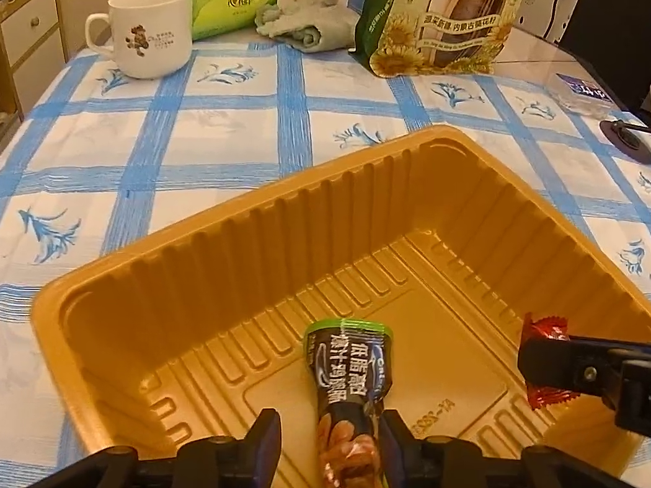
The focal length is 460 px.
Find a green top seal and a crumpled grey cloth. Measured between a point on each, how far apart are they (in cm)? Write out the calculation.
Green top seal: pixel (349, 325), depth ≈ 23.3 cm
Crumpled grey cloth: pixel (302, 27), depth ≈ 42.9 cm
Offset in the image plane ≈ 31.0 cm
Depth offset = 42.9 - 23.3 = 19.6 cm
Total distance = √(offset in the image plane² + depth offset²) = √(31.0² + 19.6²) = 36.7 cm
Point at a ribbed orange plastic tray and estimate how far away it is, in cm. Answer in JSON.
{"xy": [244, 261], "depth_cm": 23.1}
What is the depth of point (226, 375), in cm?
23.3
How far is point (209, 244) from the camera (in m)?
0.210
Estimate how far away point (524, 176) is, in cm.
37.9
